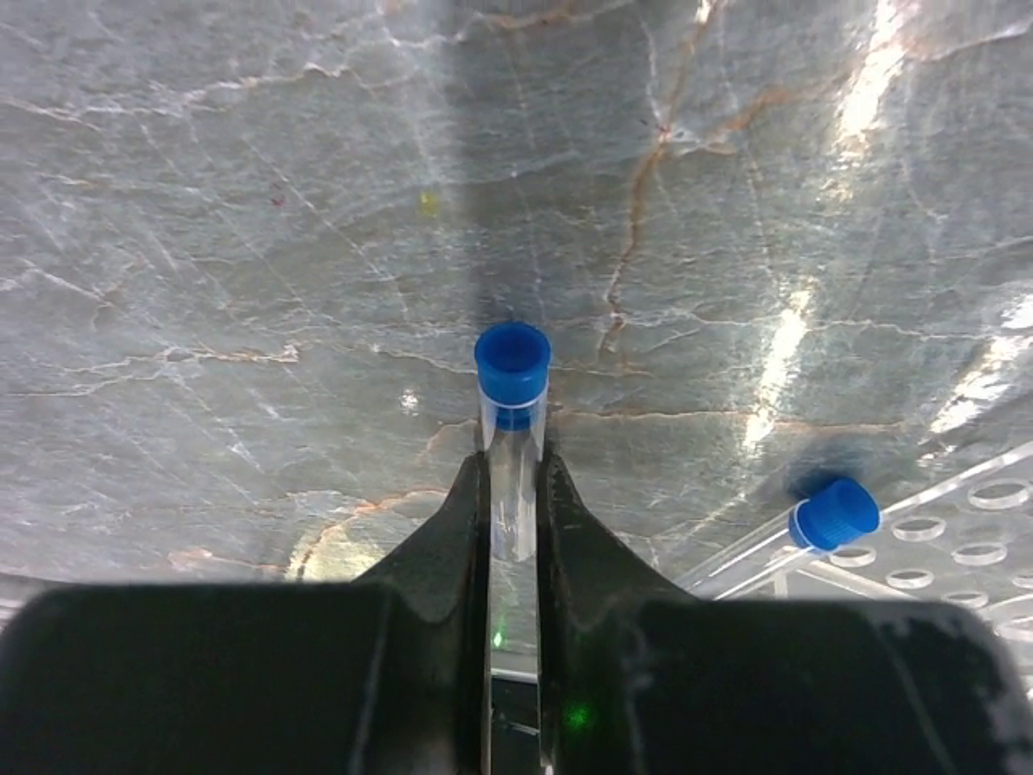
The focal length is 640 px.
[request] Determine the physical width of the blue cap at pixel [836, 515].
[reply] Looks like 1.2 centimeters.
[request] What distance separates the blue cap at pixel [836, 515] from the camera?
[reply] About 13.6 centimeters from the camera.
